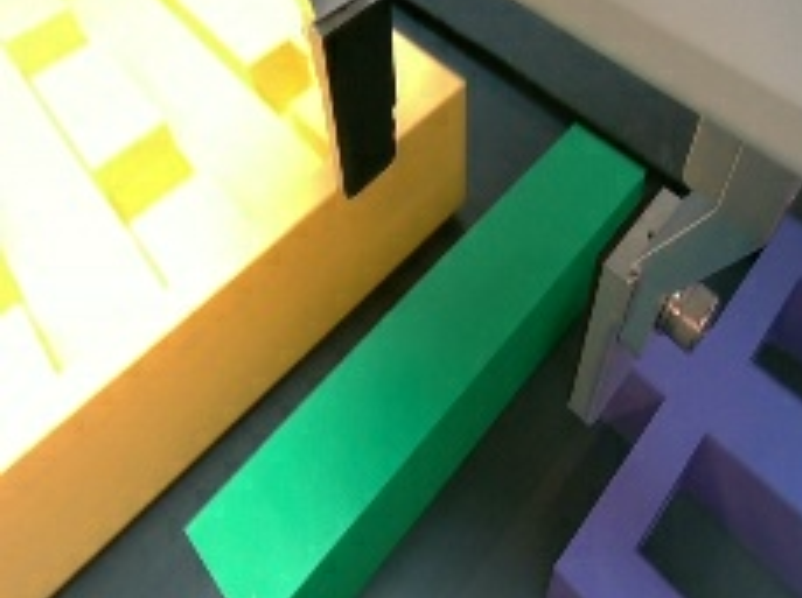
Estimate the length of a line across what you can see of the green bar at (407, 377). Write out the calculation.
Real size ≈ 5.3 cm
Opposite edges: (364, 344), (482, 436)
Size in pixels = √((482 − 364)² + (436 − 344)²) = 150 px
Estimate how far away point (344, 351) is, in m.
0.237
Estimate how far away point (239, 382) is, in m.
0.212
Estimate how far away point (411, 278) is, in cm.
25.4
